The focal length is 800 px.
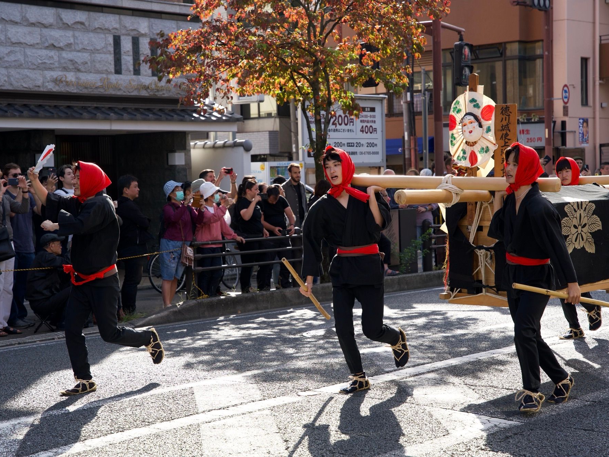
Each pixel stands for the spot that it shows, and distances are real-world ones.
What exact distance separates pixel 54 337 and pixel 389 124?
2848 cm

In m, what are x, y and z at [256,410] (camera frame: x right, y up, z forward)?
(-0.35, -1.32, 5.78)

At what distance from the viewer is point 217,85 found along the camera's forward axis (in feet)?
54.3

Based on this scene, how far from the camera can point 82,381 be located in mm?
6460

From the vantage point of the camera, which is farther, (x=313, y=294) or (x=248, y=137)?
(x=248, y=137)

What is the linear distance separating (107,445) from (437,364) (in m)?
3.26

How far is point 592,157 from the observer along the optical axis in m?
30.7

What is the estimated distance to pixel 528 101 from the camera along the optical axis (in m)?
31.6

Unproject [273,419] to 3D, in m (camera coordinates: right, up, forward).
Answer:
(-0.22, -1.33, 5.55)

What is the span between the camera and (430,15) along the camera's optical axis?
44.7ft

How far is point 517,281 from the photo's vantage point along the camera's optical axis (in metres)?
5.84

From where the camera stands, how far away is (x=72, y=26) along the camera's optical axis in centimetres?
1435

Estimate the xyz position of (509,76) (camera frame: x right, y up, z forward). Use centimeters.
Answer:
(806, 600, 3162)

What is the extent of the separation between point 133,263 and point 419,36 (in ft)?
22.2

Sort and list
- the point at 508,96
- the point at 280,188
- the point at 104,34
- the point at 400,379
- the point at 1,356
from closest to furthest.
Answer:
the point at 400,379 < the point at 1,356 < the point at 280,188 < the point at 104,34 < the point at 508,96

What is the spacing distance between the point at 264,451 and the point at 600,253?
12.9ft

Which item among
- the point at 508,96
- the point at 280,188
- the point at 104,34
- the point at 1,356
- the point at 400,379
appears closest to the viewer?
the point at 400,379

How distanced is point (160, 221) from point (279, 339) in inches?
141

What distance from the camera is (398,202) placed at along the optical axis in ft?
19.7

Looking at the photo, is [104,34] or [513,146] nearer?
[513,146]

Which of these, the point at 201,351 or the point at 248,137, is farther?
the point at 248,137

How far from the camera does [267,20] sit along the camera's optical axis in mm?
12359

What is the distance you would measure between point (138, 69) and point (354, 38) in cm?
426
